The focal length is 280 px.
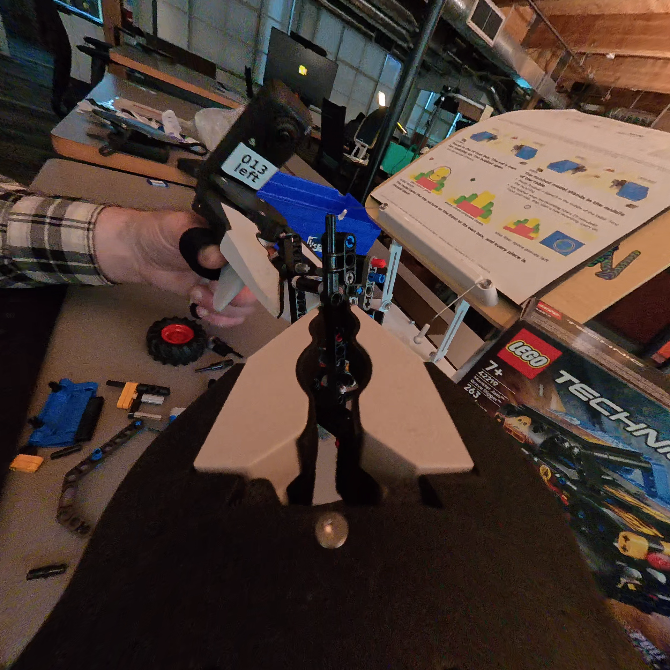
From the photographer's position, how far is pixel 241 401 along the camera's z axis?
7.9 centimetres

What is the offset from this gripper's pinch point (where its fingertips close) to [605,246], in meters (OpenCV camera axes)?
(0.262, -0.071, 0.121)

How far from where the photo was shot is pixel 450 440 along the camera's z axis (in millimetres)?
69

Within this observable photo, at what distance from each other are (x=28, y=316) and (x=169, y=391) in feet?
0.468

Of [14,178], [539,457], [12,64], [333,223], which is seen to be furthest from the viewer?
[12,64]

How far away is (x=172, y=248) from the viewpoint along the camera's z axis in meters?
0.238

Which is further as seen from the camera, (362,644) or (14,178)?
(14,178)

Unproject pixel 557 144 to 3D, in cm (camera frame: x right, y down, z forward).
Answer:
(28.7, -24.4, 36.1)

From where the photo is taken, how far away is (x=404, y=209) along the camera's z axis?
1.295 feet

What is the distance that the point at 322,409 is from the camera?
0.146m

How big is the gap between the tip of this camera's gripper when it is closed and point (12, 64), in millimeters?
6050

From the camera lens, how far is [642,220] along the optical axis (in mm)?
275

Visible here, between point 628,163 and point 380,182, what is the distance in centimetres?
235.5

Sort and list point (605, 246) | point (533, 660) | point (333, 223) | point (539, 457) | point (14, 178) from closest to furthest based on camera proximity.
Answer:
point (533, 660) → point (333, 223) → point (539, 457) → point (605, 246) → point (14, 178)

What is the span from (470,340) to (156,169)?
30.44 inches

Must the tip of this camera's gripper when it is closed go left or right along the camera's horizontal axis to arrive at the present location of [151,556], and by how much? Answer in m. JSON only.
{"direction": "left", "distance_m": 0.031}

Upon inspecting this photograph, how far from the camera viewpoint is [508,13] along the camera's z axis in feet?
14.397

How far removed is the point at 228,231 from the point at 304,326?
0.332 feet

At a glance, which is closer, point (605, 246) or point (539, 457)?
point (539, 457)

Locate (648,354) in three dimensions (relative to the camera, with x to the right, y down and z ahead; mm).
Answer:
(1095, 66, 982)

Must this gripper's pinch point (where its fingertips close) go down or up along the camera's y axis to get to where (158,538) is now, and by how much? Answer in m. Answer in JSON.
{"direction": "down", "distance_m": 0.052}

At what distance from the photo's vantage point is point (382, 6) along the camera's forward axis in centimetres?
472.6

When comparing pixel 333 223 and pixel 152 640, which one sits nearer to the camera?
pixel 152 640

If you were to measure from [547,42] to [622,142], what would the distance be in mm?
7472

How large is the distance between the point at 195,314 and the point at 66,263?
11.7 cm

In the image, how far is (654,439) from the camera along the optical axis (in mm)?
181

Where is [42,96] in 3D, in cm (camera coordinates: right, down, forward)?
(-311.1, -253.7, 298.6)
